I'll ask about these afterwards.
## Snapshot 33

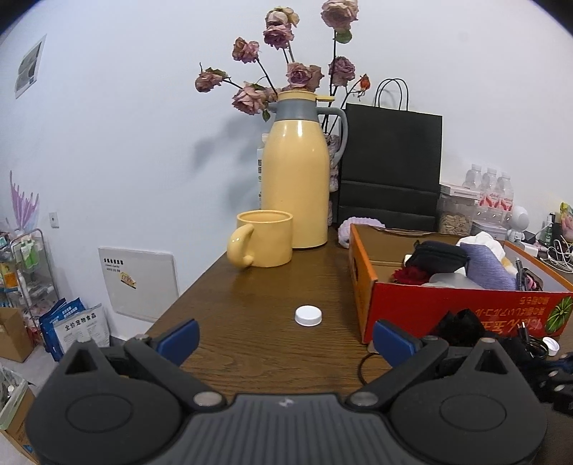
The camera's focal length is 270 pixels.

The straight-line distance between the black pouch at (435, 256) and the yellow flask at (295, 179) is 29 cm.
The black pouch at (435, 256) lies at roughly 29 cm from the camera.
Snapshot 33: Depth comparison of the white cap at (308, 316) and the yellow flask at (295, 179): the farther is the yellow flask.
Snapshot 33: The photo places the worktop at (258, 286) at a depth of 37 cm.
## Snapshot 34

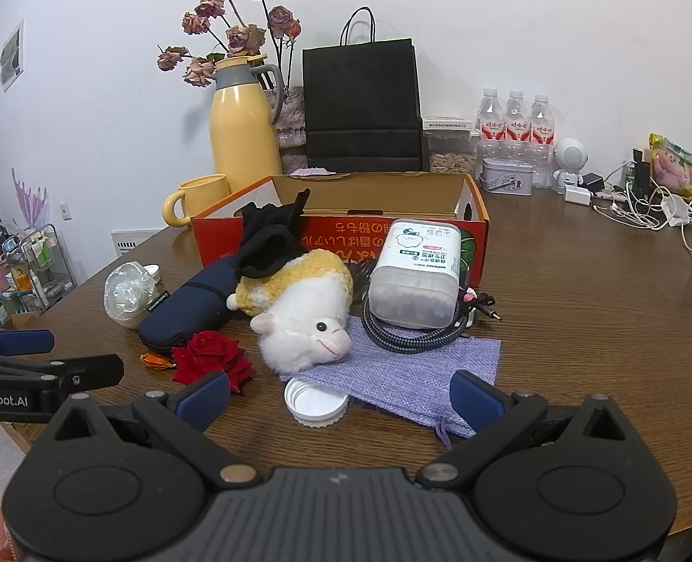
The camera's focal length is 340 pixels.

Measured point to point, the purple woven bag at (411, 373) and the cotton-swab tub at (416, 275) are 7 cm apart.
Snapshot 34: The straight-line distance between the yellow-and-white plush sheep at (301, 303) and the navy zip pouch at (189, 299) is 13 cm.
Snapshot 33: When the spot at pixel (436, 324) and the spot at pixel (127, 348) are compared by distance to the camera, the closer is the spot at pixel (127, 348).
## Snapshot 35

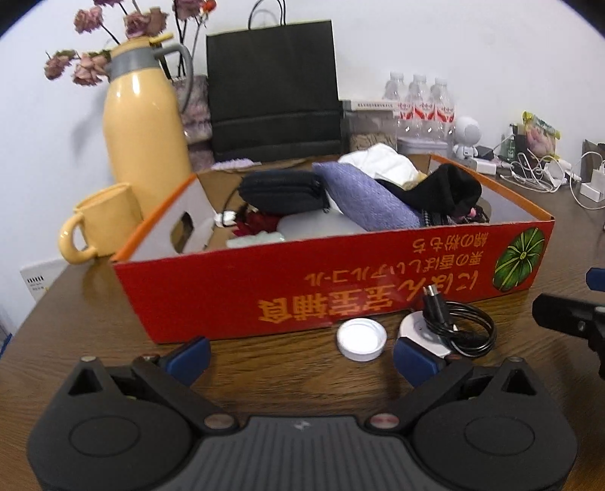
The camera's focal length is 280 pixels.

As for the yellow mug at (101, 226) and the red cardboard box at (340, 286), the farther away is the yellow mug.
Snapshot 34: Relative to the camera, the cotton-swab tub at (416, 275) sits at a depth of 24 cm.
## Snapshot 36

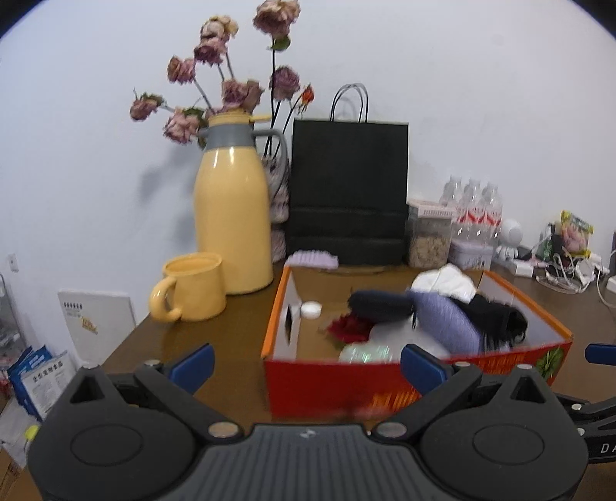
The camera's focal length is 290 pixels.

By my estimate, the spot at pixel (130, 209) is 73 cm from the camera.
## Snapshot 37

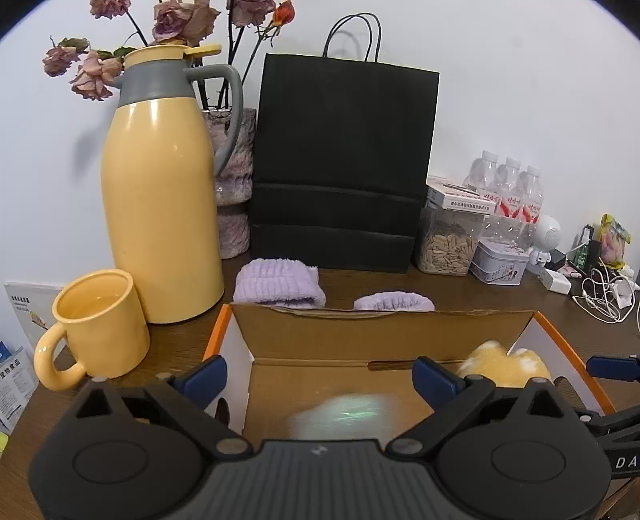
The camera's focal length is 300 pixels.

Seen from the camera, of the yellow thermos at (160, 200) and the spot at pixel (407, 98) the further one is the spot at pixel (407, 98).
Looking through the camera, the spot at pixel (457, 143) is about 48 cm away.
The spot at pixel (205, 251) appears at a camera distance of 32 cm.
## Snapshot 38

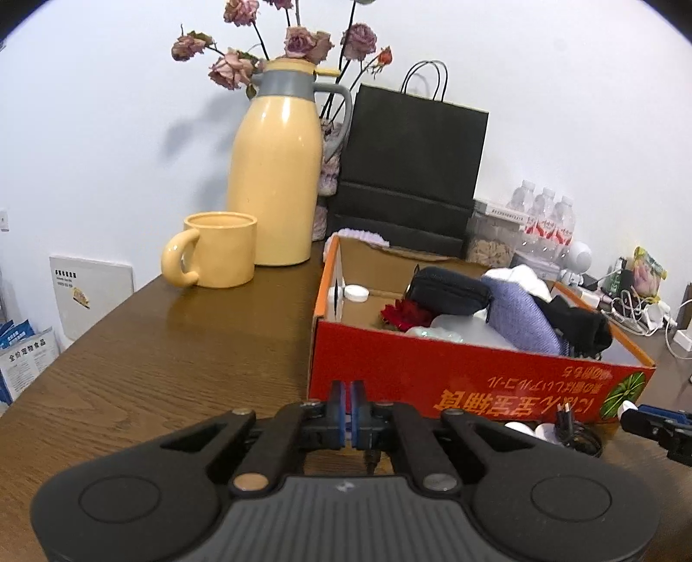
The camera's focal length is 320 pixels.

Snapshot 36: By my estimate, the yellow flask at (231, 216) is 45 cm from the camera.
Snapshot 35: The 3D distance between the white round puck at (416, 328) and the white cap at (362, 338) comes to 4 cm.
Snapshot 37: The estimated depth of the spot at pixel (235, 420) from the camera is 20 cm.
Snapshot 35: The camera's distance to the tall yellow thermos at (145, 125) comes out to 33 cm.
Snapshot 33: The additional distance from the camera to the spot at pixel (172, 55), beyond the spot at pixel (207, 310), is 34 cm.
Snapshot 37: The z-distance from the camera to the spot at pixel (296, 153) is 39 cm.
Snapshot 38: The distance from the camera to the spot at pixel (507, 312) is 26 cm.
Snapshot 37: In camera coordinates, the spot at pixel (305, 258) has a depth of 47 cm.
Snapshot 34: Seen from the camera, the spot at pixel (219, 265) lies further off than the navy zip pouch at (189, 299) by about 4 cm.
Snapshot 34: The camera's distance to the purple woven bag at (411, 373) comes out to 22 cm.
